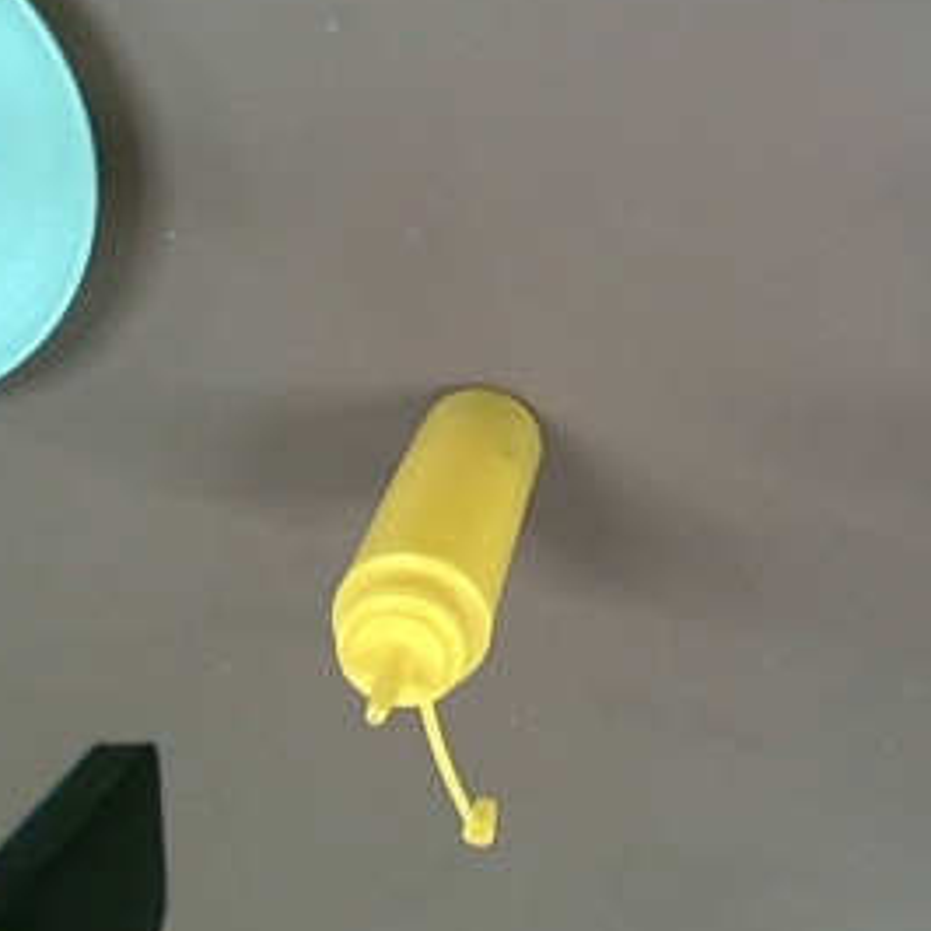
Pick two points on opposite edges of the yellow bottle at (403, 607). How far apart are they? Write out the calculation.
Real size ≈ 4.7 cm
Opposite edges: (334, 599), (494, 618)
Size in pixels = √((494 - 334)² + (618 - 599)²) = 161 px
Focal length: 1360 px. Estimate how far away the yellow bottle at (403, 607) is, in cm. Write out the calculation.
Distance from the camera = focal length · real size / size in pixels = 1360 · 4.7 / 161 = 39.7 cm
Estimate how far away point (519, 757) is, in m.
0.577
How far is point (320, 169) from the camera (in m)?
0.498
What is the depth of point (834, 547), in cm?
53.8
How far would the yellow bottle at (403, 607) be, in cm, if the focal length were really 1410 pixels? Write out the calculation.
Distance from the camera = focal length · real size / size in pixels = 1410 · 4.7 / 161 = 41.2 cm
